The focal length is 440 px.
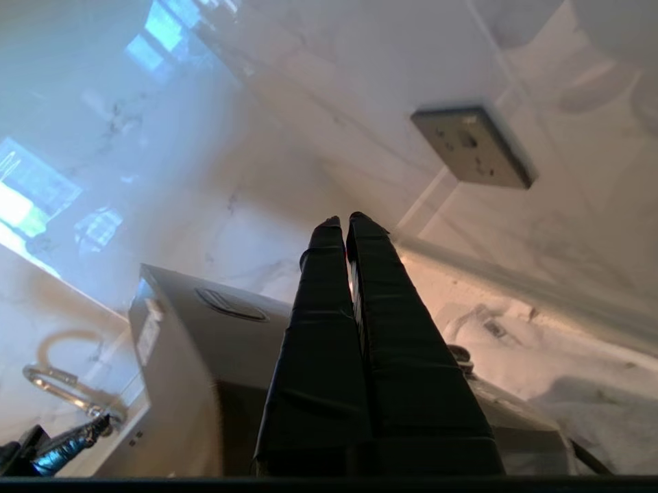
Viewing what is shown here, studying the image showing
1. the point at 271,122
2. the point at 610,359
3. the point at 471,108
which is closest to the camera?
the point at 471,108

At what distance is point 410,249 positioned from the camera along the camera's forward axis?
0.808m

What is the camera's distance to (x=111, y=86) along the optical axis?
2.105 feet

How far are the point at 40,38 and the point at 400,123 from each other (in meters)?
0.525

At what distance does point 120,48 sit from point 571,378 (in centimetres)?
72.8

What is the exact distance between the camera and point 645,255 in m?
0.321

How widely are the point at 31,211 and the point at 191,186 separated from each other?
23.1cm

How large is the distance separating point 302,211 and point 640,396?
21.75 inches

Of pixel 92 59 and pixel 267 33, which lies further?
pixel 92 59

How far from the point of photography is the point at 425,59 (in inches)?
12.38

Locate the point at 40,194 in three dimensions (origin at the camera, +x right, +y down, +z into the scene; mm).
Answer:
(-422, -76, 632)

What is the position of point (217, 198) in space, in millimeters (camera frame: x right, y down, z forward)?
(-188, -80, 738)

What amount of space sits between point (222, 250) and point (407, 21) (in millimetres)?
544

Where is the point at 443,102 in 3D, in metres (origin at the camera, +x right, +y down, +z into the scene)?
(0.088, -0.110, 0.342)

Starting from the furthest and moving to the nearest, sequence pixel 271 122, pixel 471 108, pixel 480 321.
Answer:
pixel 271 122
pixel 480 321
pixel 471 108

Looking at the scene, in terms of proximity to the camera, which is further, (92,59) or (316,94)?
(92,59)

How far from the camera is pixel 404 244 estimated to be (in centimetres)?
81.5

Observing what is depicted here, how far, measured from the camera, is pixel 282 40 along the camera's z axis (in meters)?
0.462

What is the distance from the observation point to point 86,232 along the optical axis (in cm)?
66.5

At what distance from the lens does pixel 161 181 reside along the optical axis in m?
0.697

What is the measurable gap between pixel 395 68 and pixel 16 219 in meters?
0.586

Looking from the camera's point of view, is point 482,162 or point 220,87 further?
point 220,87

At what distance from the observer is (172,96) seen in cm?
67.9
